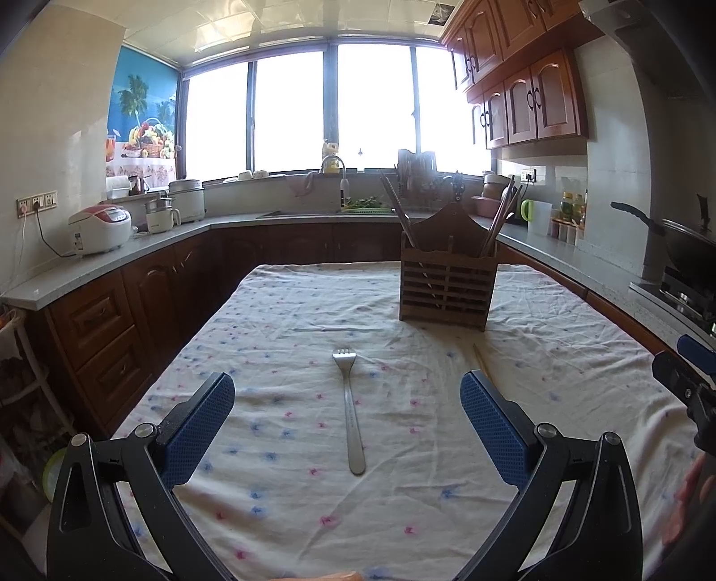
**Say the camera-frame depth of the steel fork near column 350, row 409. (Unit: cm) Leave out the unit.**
25.4

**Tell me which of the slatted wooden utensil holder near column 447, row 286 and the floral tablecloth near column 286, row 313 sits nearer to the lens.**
slatted wooden utensil holder

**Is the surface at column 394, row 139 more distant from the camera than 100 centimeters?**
yes

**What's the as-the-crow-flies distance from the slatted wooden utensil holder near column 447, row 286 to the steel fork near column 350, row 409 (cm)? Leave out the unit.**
23.4

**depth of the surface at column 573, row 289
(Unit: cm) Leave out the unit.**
54.2

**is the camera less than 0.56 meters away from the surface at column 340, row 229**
no

